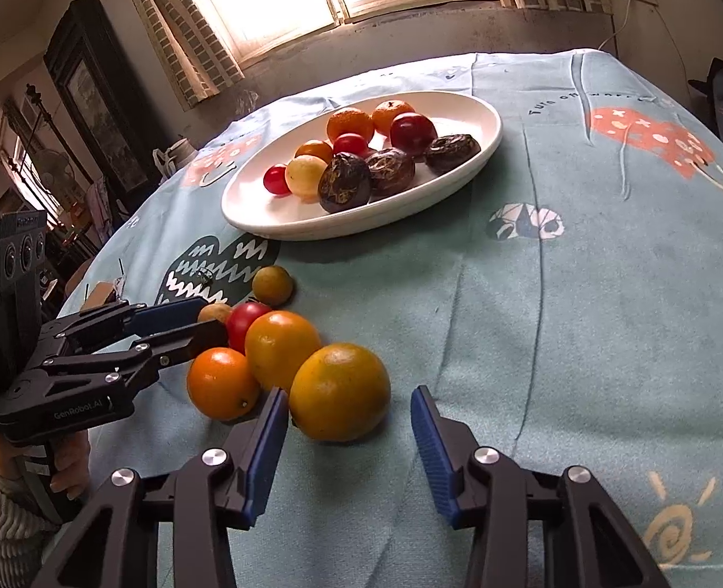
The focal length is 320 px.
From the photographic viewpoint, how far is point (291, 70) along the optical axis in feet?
3.396

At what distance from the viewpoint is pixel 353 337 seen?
0.163 metres

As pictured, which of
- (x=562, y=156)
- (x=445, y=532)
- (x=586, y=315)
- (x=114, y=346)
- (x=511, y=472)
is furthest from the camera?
(x=114, y=346)

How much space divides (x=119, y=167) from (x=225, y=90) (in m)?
0.846

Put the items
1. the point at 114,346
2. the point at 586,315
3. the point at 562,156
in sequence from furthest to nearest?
the point at 114,346 → the point at 562,156 → the point at 586,315

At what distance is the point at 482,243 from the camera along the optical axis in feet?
0.566

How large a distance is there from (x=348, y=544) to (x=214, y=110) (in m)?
1.609

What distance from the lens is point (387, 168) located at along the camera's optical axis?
21.7 cm

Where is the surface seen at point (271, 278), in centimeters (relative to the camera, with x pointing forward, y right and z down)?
(19.1, -5.5, -1.0)

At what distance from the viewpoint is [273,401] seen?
10.3cm

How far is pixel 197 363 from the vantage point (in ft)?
0.479

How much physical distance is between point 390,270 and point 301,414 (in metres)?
0.101

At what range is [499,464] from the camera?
67mm

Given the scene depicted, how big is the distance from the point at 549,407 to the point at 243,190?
30.6 centimetres

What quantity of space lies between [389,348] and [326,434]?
5.4 centimetres

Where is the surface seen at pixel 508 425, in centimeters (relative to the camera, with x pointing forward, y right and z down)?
(10.6, 5.6, 4.9)

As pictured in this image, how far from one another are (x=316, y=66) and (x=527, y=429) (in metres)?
1.313

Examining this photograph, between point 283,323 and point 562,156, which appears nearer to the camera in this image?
point 283,323

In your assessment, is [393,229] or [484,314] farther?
[393,229]

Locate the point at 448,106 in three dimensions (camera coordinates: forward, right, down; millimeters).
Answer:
(286, 90, -194)

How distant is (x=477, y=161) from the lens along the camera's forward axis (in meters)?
0.182

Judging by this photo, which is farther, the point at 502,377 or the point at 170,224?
the point at 170,224

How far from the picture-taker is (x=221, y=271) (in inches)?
10.03
